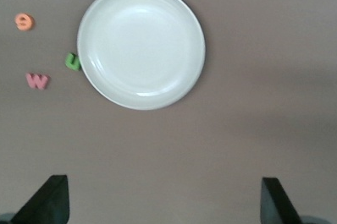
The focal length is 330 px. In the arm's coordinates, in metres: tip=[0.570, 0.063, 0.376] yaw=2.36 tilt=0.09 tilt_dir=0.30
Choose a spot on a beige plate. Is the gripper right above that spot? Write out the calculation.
Beige plate: pixel (141, 46)
Spot straight below the gripper: (190, 56)
Gap right in the image ≈ -0.079 m
Gap up in the image ≈ 0.016 m
Image right, in the arm's axes = (cos(yaw), sin(yaw)) = (cos(2.36), sin(2.36)) = (-0.710, 0.704)
Image up, in the arm's axes = (-sin(yaw), cos(yaw)) = (-0.704, -0.710)
Move = gap right * image right + gap up * image up = -0.079 * (-0.710, 0.704) + 0.016 * (-0.704, -0.710) = (0.045, -0.067) m
New position = tip + move = (0.570, 0.063) + (0.045, -0.067) = (0.615, -0.004) m
Distance to move = sqrt(0.045^2 + (-0.067)^2) = 0.081 m
Lined up (within 0.02 m)? 0.081 >= 0.02, so no
